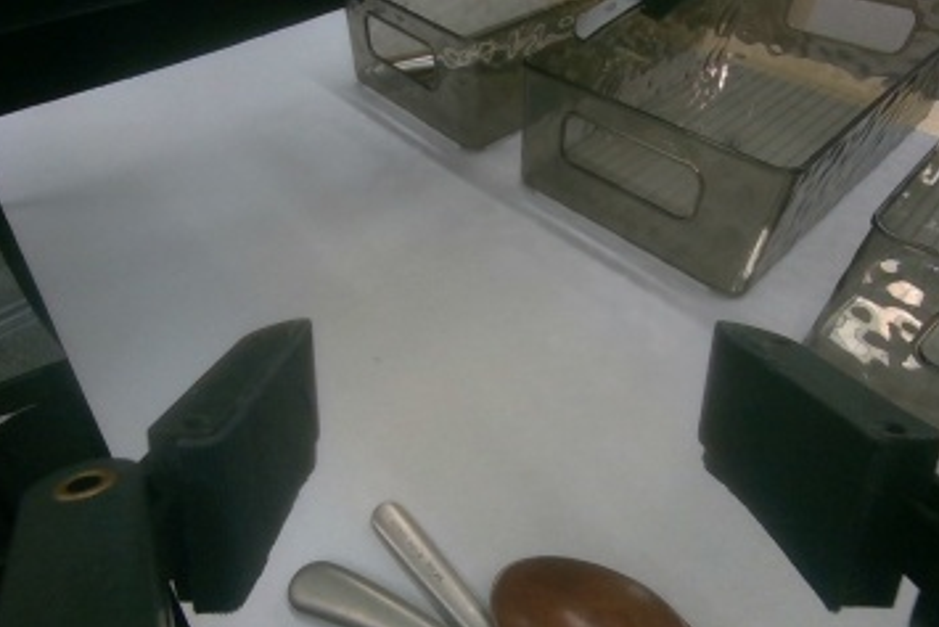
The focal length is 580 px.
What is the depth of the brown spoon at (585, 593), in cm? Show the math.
Actual span ≈ 5.3 cm
Opposite edges: (493, 593), (654, 593)
Apparent span = 654 − 493 = 161 px
Distance = focal length × actual span / apparent span = 580 × 5.3 / 161 = 19.1 cm
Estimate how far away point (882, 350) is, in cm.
23.0
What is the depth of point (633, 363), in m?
0.268
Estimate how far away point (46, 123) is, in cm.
44.1
